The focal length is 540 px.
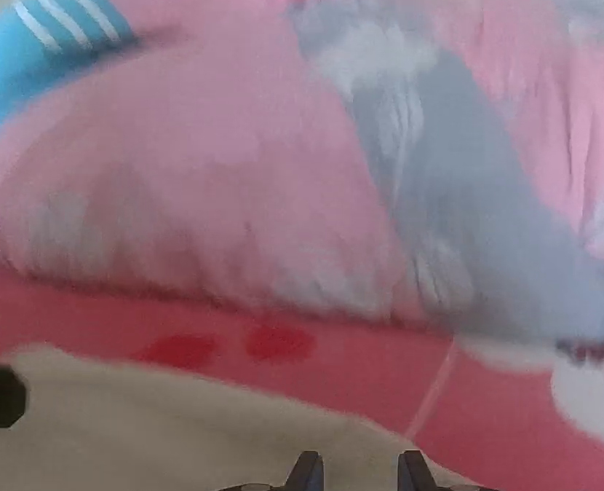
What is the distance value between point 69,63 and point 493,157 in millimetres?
397

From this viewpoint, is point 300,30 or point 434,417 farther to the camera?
point 300,30

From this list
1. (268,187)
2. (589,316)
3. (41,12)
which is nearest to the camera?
(589,316)

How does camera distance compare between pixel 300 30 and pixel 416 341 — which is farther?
pixel 300 30

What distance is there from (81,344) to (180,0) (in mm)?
359

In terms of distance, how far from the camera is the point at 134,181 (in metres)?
0.406

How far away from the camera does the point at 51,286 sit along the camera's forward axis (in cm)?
45.3

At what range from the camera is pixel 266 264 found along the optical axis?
0.382m

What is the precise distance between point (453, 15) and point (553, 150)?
23.4 cm

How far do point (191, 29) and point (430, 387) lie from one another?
0.421 meters

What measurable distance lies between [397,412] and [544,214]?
16.9 centimetres

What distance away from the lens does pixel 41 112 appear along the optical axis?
0.486 metres

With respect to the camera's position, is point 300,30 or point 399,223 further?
point 300,30

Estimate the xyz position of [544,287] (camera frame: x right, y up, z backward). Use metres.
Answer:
(0.155, -0.023, -0.324)

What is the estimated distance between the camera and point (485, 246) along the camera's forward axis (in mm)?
336

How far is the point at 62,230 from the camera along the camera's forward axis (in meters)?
0.420

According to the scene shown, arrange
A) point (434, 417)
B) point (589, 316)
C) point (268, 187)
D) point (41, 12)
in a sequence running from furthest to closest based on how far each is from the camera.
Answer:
point (41, 12)
point (268, 187)
point (589, 316)
point (434, 417)

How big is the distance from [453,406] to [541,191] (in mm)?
166

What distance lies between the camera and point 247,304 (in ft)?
1.298

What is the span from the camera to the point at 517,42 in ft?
1.548

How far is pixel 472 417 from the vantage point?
0.260 metres

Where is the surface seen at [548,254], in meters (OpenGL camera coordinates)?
(0.158, -0.002, -0.326)

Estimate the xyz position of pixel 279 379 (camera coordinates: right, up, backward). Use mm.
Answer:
(-14, -77, -307)
